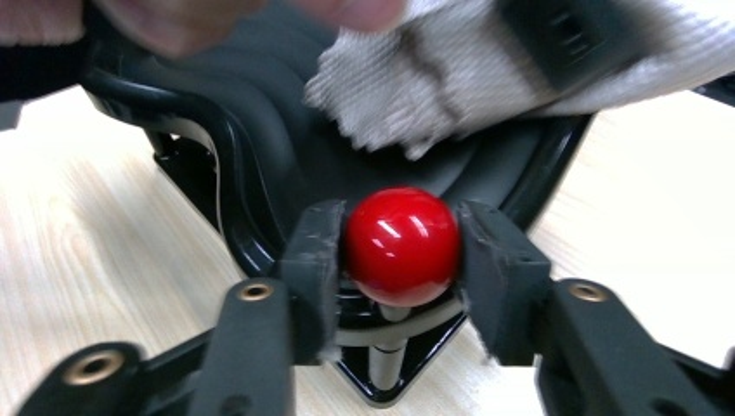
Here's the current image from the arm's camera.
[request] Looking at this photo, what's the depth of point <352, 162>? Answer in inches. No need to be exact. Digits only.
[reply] 6
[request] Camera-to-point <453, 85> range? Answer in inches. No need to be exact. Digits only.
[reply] 4
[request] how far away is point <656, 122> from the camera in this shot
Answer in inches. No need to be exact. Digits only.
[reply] 14
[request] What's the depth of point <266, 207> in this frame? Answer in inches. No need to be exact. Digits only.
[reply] 6
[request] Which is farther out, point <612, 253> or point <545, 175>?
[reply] point <612, 253>
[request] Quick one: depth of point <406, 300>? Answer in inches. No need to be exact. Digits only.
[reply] 4
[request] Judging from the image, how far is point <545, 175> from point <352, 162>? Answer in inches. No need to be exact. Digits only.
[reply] 3
